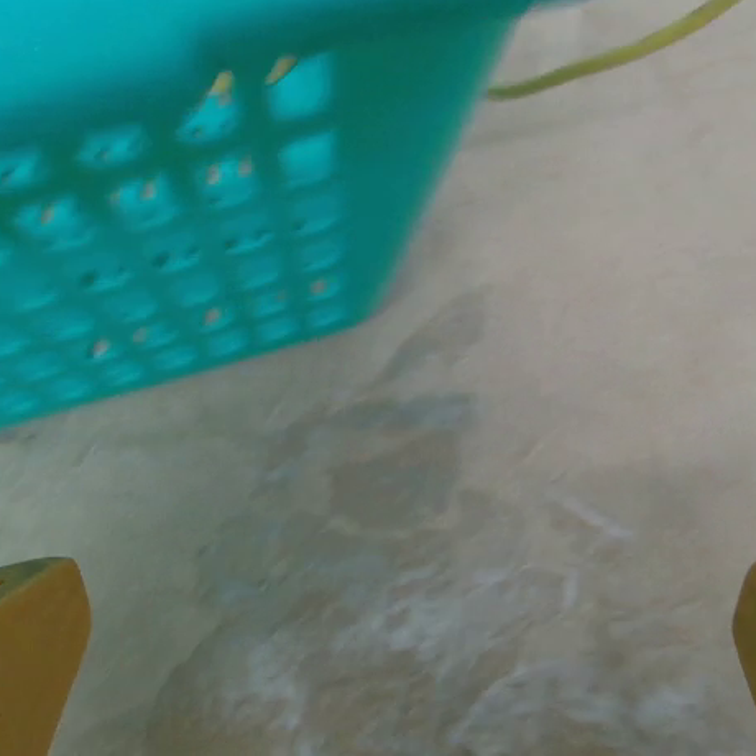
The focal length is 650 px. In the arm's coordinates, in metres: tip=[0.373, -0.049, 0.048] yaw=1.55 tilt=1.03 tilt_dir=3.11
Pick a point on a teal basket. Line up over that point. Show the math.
Teal basket: pixel (221, 217)
Where the gripper would land: (407, 633)
Gap right in the image: about -0.027 m
Gap up in the image: about 0.041 m
Image right, in the arm's axes = (cos(yaw), sin(yaw)) = (cos(1.55), sin(1.55)) = (0.021, 1.000)
Image up, in the arm's axes = (-sin(yaw), cos(yaw)) = (-1.000, 0.021)
Move = gap right * image right + gap up * image up = -0.027 * (0.021, 1.000) + 0.041 * (-1.000, 0.021) = (-0.042, -0.026) m
Goal = tip + move = (0.373, -0.049) + (-0.042, -0.026) = (0.331, -0.075) m
Length of the move = sqrt((-0.042)^2 + (-0.026)^2) = 0.049 m
Already lined up (within 0.02 m)? 0.049 >= 0.02, so no
